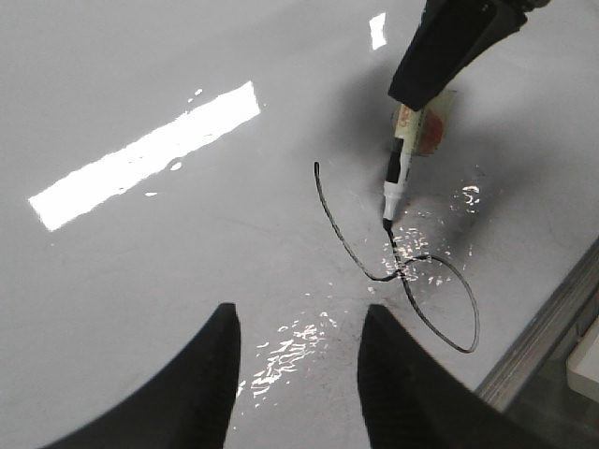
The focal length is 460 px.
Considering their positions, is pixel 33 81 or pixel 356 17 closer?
pixel 33 81

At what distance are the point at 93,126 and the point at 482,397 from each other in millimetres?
266

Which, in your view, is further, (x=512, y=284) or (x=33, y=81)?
(x=512, y=284)

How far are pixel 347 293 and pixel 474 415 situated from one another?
0.198m

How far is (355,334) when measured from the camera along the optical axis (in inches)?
10.09

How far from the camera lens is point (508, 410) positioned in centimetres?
25.6

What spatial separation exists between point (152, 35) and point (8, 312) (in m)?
0.187

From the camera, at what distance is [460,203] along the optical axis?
0.318 m

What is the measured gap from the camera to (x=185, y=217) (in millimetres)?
257

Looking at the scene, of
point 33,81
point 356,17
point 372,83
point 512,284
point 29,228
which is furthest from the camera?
point 356,17

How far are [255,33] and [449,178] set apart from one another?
172 mm

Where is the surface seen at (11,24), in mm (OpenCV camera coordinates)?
(-168, -106, 272)

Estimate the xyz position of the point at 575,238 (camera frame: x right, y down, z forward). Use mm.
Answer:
(197, 24, 334)

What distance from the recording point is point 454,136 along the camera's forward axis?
34.4cm

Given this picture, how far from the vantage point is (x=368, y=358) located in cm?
10.3

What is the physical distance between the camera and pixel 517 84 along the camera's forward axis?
15.37 inches

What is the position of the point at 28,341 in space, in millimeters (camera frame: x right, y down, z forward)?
(-123, 61, 210)

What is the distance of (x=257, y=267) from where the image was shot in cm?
25.7

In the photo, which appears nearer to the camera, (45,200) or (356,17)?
(45,200)

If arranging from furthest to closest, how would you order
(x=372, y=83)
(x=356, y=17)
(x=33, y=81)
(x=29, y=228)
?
(x=356, y=17) > (x=372, y=83) > (x=33, y=81) > (x=29, y=228)

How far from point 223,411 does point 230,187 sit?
0.186 metres

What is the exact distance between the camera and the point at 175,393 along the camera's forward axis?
7.4 cm

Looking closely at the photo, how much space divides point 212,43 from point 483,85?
0.714 feet
